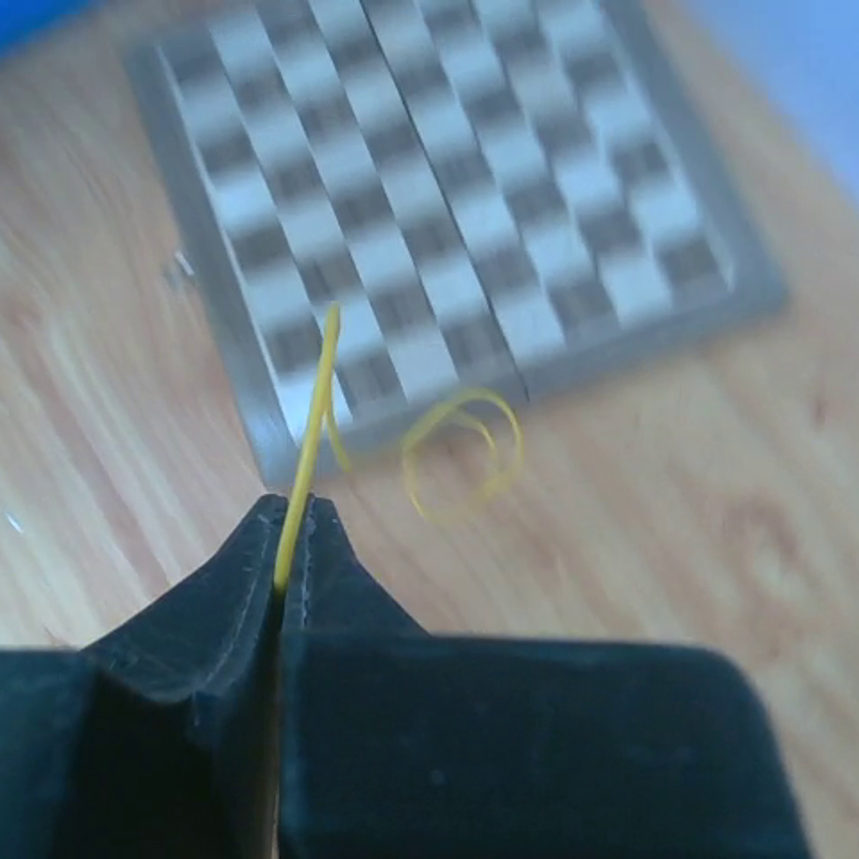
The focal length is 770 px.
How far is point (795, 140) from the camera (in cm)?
42.6
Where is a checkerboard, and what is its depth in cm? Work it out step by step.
Pixel: (437, 160)
Endpoints: (195, 268), (685, 102)
Size in pixels = √((685 - 195)² + (268 - 102)²) = 517 px
True size ≈ 28.2 cm
Distance from the camera = focal length × true size / size in pixels = 770 × 28.2 / 517 = 42.0 cm
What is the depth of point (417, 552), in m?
0.410
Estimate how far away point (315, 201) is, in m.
0.425
